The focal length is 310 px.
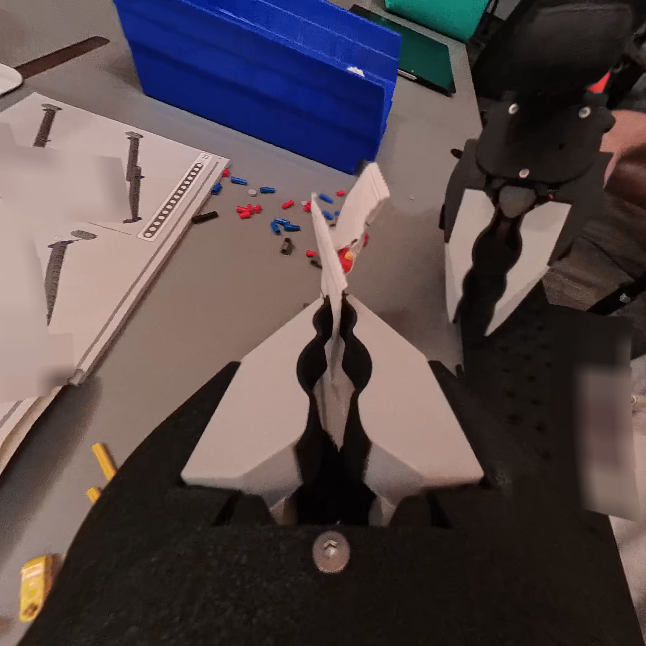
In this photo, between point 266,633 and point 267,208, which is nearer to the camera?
point 266,633

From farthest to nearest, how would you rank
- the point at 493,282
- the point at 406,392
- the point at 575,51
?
1. the point at 493,282
2. the point at 575,51
3. the point at 406,392

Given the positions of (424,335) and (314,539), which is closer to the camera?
(314,539)

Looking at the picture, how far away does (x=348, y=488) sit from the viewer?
193mm

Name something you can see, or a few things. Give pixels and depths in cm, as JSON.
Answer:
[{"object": "desk", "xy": [226, 305], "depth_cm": 25.2}, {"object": "emptied white parts bag", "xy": [351, 221], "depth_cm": 12.6}]

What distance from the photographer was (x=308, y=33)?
46.0 centimetres

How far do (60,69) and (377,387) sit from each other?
0.52 meters

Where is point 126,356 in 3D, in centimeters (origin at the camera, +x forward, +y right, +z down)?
(21.1, -12.9, 2.3)

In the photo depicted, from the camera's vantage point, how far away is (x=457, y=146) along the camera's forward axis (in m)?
0.55

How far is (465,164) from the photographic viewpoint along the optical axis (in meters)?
0.23

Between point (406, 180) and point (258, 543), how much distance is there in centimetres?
46.8

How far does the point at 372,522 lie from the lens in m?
0.18

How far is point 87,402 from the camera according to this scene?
19.0cm

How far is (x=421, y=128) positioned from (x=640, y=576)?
0.62 m

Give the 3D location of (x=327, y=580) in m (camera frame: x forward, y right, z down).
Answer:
(0.045, 0.001, 0.039)

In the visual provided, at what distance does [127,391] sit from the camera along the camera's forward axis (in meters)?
0.20

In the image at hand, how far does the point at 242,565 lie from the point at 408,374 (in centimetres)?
6.1

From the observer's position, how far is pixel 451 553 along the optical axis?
4.7cm
